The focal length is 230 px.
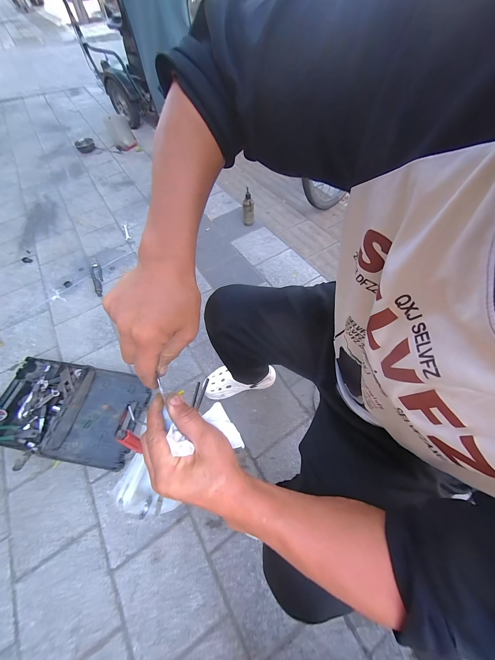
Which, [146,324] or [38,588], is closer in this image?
[146,324]

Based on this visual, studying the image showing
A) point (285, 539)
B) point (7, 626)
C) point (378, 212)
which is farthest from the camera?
point (7, 626)

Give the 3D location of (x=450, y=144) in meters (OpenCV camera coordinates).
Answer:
(0.131, -0.120, 0.150)

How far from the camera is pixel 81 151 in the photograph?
1.93 m

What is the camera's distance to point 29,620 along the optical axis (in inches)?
24.73

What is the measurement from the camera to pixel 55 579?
664 millimetres

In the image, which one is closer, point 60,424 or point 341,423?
point 341,423

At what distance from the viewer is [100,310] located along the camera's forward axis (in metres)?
1.14

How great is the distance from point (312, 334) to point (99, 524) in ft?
2.89

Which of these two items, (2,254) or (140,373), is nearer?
(140,373)

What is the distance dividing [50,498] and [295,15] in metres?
1.20

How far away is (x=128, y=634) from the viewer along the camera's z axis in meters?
0.61

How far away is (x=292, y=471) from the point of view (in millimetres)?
764

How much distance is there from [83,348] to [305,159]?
1153 mm

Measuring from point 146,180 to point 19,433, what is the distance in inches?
62.99

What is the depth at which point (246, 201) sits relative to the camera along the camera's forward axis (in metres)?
1.27

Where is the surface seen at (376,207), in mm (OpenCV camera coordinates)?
(117, -111, 210)

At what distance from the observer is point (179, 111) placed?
0.23 metres

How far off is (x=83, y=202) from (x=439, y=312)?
213.9 centimetres

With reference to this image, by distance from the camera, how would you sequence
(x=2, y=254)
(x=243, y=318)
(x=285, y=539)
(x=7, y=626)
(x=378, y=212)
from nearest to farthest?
(x=378, y=212)
(x=285, y=539)
(x=243, y=318)
(x=7, y=626)
(x=2, y=254)

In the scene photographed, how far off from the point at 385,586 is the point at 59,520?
96.1 centimetres

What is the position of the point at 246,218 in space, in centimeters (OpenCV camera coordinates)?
(-0.6, -65.3, 135.9)

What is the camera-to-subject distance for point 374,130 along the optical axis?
7.66 inches
